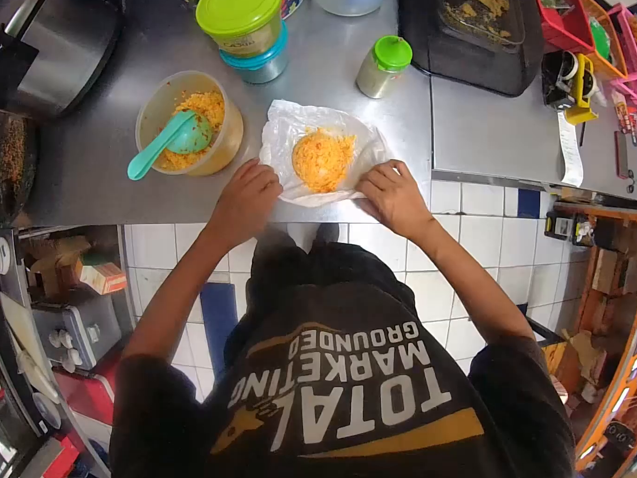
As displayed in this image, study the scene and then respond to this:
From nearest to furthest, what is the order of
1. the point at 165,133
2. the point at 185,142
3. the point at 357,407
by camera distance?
the point at 357,407
the point at 165,133
the point at 185,142

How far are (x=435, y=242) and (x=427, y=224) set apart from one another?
0.102ft

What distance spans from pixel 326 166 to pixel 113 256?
46.67 inches

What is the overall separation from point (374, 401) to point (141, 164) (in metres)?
0.419

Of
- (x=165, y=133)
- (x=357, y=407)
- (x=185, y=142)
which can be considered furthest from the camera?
(x=185, y=142)

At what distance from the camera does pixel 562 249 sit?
1.300 metres

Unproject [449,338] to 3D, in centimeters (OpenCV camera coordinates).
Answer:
(70.2, 55.1, 138.2)

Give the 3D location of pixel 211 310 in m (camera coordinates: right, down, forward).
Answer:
(-0.531, 0.347, 1.317)

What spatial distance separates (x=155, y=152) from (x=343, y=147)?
1.048 ft

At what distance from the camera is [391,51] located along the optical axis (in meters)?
0.340

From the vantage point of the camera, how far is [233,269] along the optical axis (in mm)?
1292

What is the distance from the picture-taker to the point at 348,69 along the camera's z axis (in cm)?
55.5

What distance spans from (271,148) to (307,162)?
76mm

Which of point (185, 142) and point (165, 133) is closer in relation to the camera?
point (165, 133)

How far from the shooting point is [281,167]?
1.621 feet

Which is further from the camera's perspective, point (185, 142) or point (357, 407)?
point (185, 142)

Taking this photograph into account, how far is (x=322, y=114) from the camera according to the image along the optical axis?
1.559 ft

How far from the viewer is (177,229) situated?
1.275m

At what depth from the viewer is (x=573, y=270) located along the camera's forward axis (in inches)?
48.19

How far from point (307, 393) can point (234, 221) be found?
10.60 inches

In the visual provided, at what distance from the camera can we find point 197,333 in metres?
1.320

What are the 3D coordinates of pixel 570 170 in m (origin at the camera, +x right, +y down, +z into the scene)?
(0.612, -0.170, 0.486)
